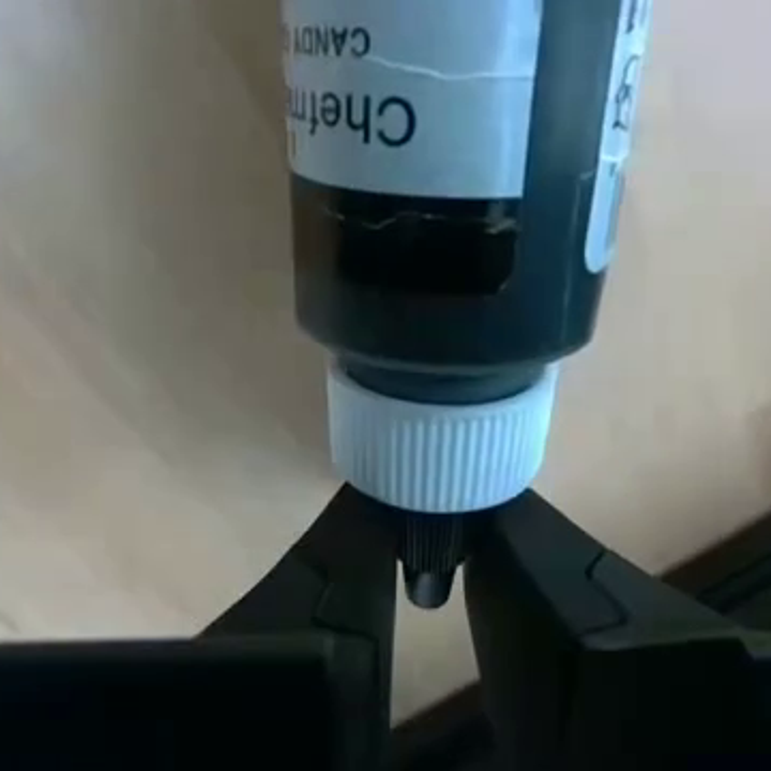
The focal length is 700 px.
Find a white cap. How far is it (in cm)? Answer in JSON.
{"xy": [440, 446], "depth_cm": 7.9}
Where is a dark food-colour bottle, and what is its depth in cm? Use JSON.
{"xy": [457, 148], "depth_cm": 6.2}
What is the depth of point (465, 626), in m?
0.129
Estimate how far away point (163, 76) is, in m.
0.081
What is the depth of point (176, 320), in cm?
9.4
